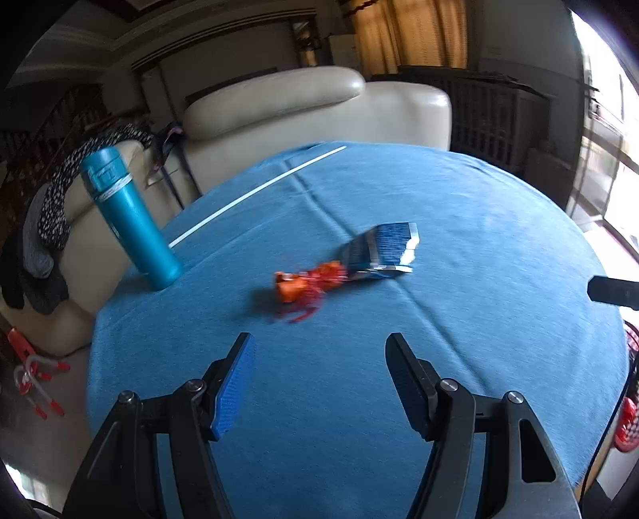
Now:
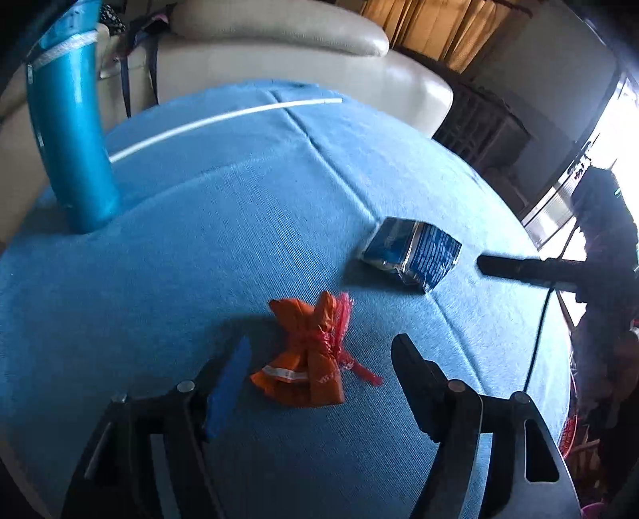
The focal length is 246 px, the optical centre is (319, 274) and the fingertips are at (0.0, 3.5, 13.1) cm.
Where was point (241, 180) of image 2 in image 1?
[256, 239]
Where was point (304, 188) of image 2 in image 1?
[298, 232]
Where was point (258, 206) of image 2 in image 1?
[265, 253]
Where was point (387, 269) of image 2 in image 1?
[362, 277]
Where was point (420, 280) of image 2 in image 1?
[387, 275]
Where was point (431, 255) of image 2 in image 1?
[387, 250]
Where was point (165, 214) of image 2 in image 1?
[208, 271]
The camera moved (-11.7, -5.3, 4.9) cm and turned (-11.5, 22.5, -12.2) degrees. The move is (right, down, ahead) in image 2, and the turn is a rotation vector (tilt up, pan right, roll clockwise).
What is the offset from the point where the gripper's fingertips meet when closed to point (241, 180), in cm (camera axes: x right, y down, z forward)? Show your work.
Same point in image 1: (256, 239)
Lens distortion: small
Without the rotation = (256, 239) rotated by (11.5, -22.5, 12.2) degrees = (145, 144)
Shift in x = 145 - 241 = -96 px
Pixels from centre = 145 - 319 = -174 px
Depth = (focal length * move right - pixels from centre * move ahead) / shift = (246 * (-11.7) - (-174) * 4.9) / (-96) = (-2878.2 - (-852.6)) / (-96) = -2025.6 / (-96) = 21.1 cm
Right of the camera ~ -7.3 cm
Down from the camera ~ -8.9 cm
From the fingertips = (right, down, depth) - fingertips = (-7.3, -8.9, 21.1) - (0.0, 3.5, 13.1) = (-7.3, -12.4, 8.0) cm
Would the fingertips close on that exact spot? no
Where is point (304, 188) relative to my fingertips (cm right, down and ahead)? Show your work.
Same point in image 1: (298, 232)
Lens distortion: small
Without the rotation = (298, 232) rotated by (11.5, -22.5, 12.2) degrees = (205, 154)
Shift in x = 205 - 304 = -99 px
Pixels from centre = 205 - 319 = -114 px
Depth = (focal length * move right - pixels from centre * move ahead) / shift = (246 * (-11.7) - (-114) * 4.9) / (-99) = (-2878.2 - (-558.6)) / (-99) = -2319.6 / (-99) = 23.4 cm
Right of the camera ~ -1.5 cm
Down from the camera ~ -8.6 cm
From the fingertips = (right, down, depth) - fingertips = (-1.5, -8.6, 23.4) - (0.0, 3.5, 13.1) = (-1.5, -12.1, 10.3) cm
Would the fingertips close on that exact spot? no
